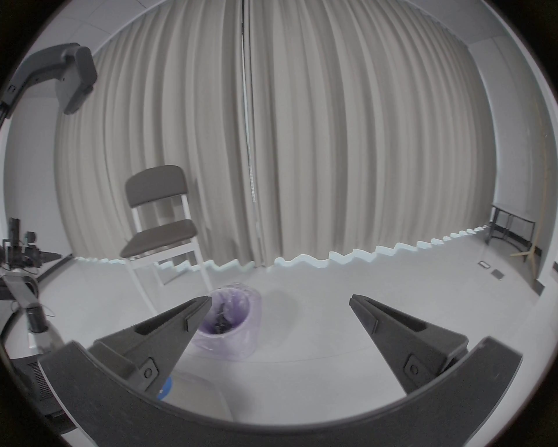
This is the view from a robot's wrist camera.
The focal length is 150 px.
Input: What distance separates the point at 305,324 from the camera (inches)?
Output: That's 24.1 in.
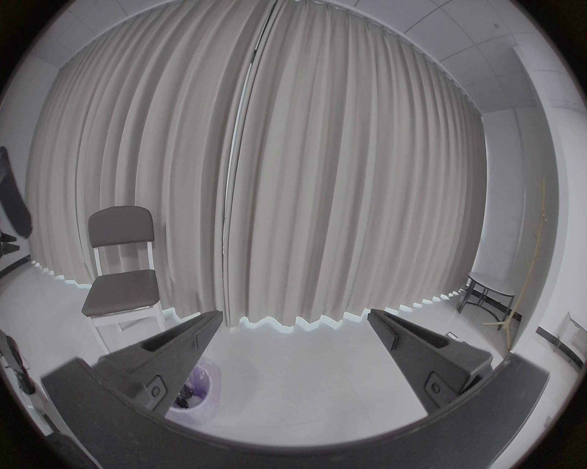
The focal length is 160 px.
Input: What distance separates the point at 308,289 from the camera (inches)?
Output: That's 42.0 in.
